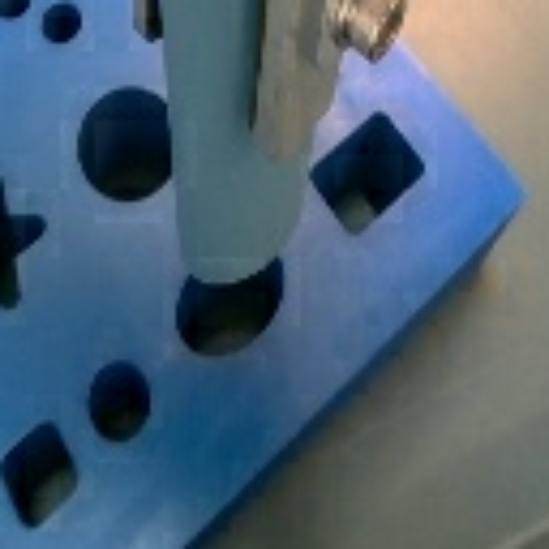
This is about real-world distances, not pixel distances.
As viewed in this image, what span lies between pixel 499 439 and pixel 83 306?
0.18 m

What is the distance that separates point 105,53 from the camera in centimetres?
28.3

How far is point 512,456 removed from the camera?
30.1 centimetres

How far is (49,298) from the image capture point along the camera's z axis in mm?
246

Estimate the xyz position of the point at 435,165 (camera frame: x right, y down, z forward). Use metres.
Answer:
(0.065, -0.034, 0.285)

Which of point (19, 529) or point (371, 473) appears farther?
point (371, 473)

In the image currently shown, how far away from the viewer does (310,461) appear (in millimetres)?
290

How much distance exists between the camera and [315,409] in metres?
0.25

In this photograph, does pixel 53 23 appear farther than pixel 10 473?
Yes

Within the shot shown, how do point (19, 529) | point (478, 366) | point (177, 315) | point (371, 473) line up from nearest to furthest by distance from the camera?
point (19, 529) → point (177, 315) → point (371, 473) → point (478, 366)

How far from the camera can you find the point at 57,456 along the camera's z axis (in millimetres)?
258

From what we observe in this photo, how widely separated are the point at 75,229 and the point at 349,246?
107mm

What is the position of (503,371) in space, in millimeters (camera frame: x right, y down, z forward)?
(99, 31, 313)

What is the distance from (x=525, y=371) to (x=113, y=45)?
0.21 metres

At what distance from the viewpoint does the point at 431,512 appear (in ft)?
0.95

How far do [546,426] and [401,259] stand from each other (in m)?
0.09

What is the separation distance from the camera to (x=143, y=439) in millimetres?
234

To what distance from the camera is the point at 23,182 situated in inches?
10.22

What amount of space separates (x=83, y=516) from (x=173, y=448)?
35mm

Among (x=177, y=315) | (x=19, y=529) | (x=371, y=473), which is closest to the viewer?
(x=19, y=529)

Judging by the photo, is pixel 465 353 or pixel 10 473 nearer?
pixel 10 473

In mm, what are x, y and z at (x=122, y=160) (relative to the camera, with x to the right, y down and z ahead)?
(-72, -40, 311)

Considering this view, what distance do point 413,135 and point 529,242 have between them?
85 mm
